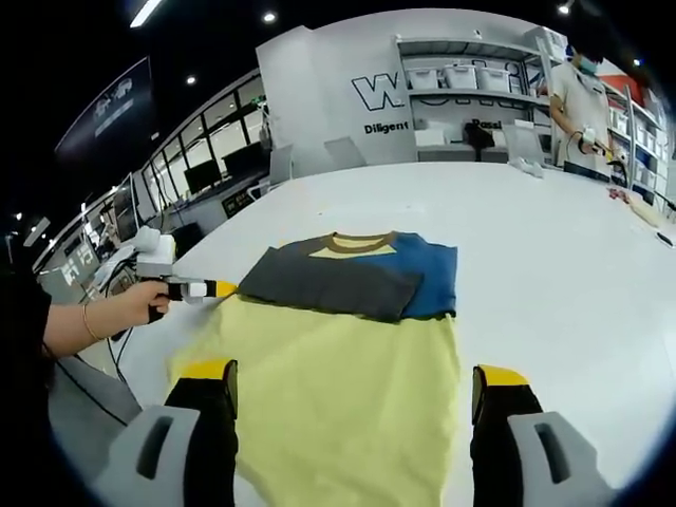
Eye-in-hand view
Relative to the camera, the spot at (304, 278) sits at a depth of 342 millimetres.
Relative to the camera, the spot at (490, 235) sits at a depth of 347 millimetres.
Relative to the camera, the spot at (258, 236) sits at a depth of 561 millimetres.
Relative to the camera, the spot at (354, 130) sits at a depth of 2322 millimetres.
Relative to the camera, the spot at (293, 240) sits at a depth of 485 millimetres.
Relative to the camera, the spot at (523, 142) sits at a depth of 1270 millimetres.
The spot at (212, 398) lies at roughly 67 millimetres from the camera.
